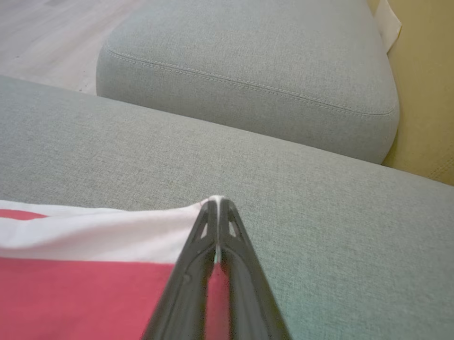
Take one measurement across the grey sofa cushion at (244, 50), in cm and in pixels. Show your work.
Physical size ≈ 51.4 cm
Edges: (124, 21), (395, 87)
Size in the image = √((395 − 124)² + (87 − 21)²) = 279 px
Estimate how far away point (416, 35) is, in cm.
45.5
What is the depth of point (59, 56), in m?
1.007
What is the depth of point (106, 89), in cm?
43.4
